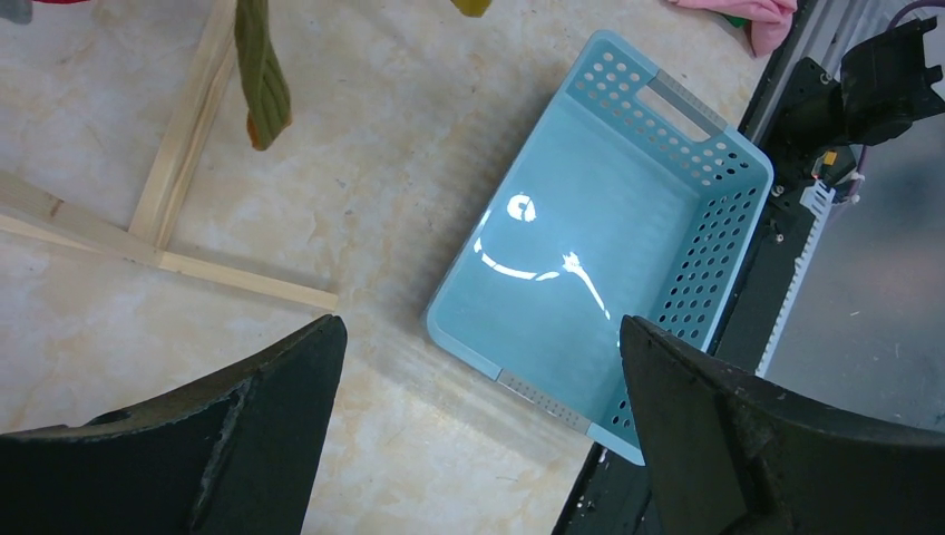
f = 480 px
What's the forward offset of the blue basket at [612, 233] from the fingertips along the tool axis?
~0.245 m
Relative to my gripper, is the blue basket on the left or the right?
Right
